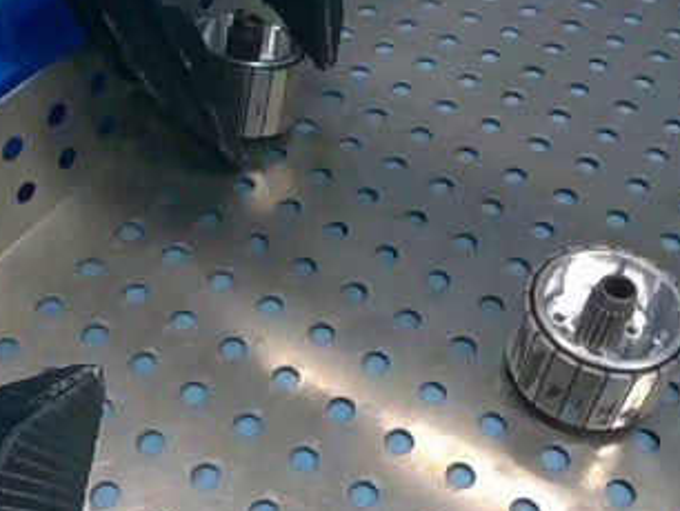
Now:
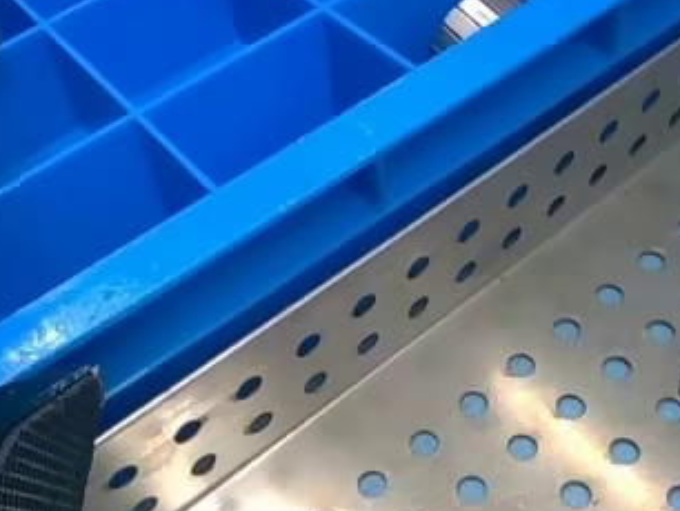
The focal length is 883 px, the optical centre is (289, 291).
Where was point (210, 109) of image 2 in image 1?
out of view
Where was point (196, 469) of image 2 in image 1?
out of view
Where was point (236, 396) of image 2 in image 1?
out of view
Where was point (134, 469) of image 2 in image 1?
out of view
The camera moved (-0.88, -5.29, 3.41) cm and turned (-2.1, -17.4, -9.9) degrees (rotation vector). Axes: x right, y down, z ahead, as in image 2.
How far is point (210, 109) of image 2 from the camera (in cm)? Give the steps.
In image 1: out of view, so can't triangulate
Depth by eye ≈ 23.0 cm
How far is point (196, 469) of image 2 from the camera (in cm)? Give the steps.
In image 1: out of view, so can't triangulate
Depth by eye ≈ 19.3 cm
